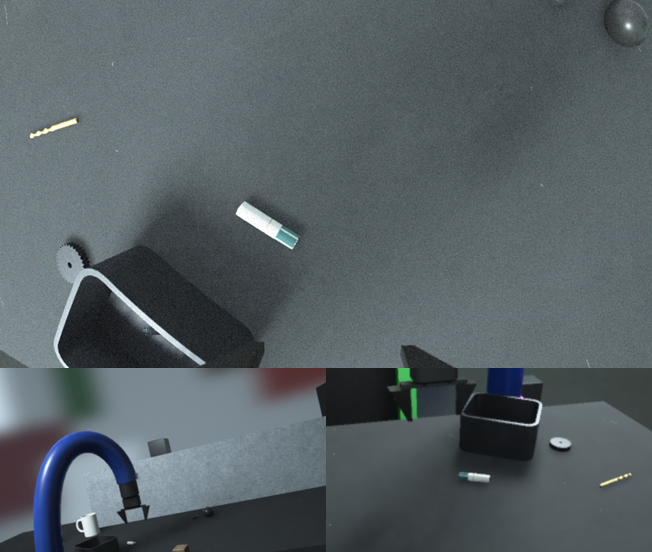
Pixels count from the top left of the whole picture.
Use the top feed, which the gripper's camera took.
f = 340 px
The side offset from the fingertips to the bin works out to 0.111 metres to the left.
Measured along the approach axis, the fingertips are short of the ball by 0.049 metres.
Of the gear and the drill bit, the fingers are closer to the gear.
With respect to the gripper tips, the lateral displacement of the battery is 0.043 metres to the left.
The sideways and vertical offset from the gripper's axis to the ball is 0.230 metres to the right and 0.199 metres up.
